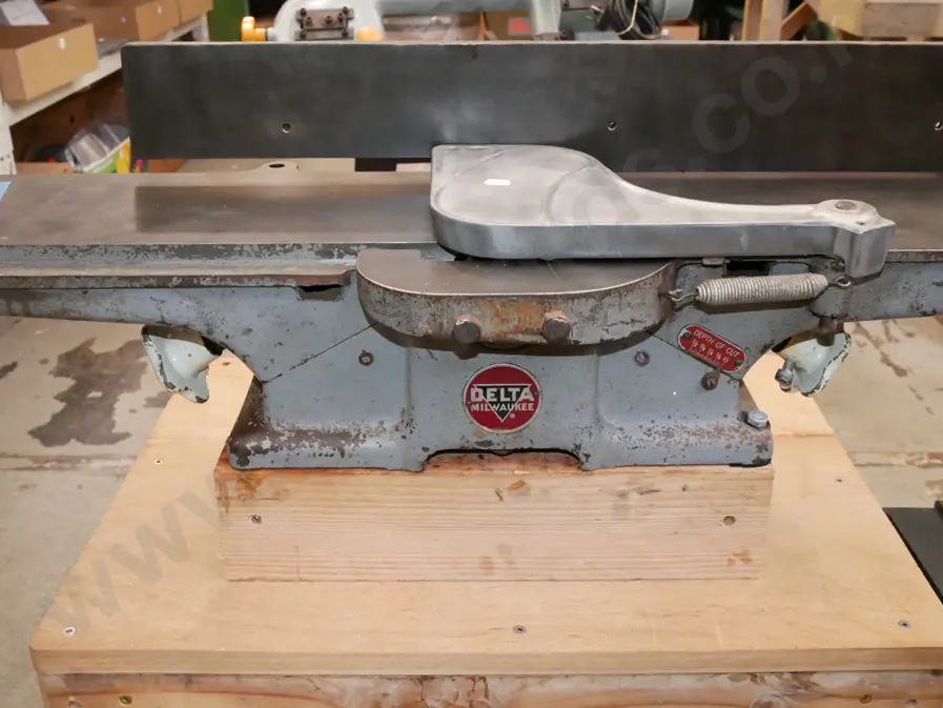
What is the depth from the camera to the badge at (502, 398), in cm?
74.3
